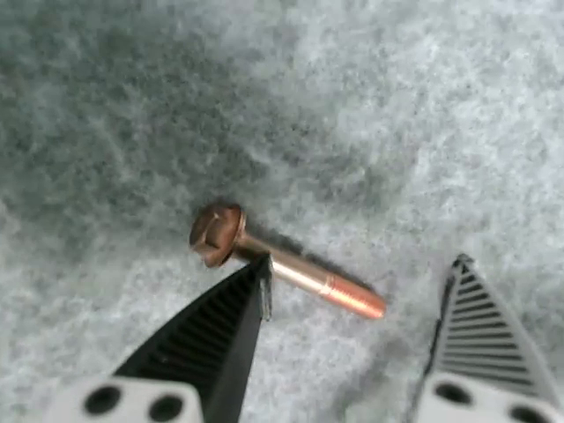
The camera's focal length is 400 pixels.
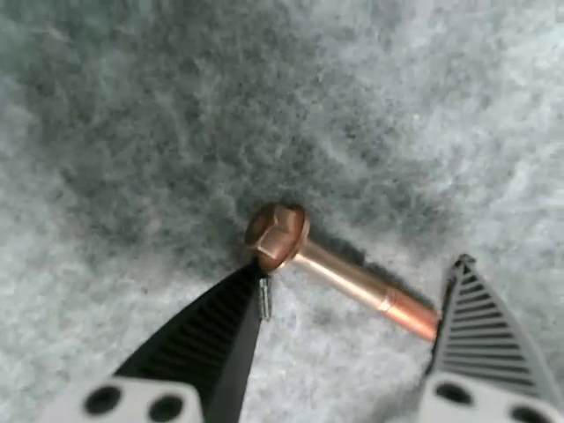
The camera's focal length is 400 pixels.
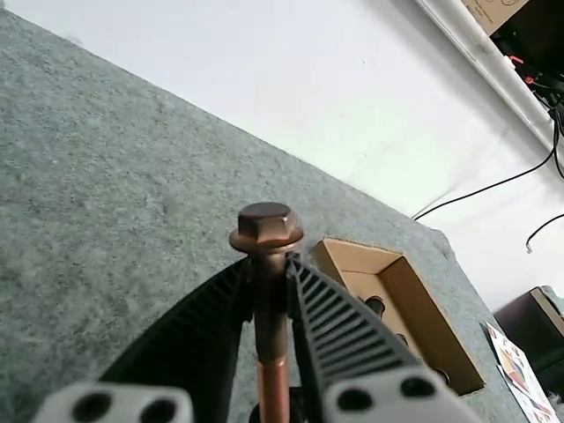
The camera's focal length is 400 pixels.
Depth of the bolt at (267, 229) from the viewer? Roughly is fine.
Its depth is about 11 cm.
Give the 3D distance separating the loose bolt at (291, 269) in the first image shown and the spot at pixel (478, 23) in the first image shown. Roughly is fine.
Estimated: 11 cm.
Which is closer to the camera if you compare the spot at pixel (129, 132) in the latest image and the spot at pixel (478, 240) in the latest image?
The spot at pixel (129, 132) in the latest image, I think.
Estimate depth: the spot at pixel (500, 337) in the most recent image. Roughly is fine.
Looks like 59 cm.
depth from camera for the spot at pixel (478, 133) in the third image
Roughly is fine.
Estimated at 62 cm.
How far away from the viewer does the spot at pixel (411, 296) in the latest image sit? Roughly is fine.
It's 44 cm away.
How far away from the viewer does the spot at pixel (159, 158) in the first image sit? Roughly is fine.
12 cm from the camera.
